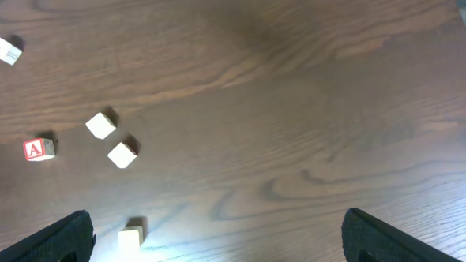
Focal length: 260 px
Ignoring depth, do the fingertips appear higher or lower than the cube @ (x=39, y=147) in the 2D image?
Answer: Lower
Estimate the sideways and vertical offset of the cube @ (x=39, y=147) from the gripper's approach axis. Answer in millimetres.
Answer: Left 282 millimetres, down 116 millimetres
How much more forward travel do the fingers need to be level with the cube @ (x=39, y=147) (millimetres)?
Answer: 291 millimetres
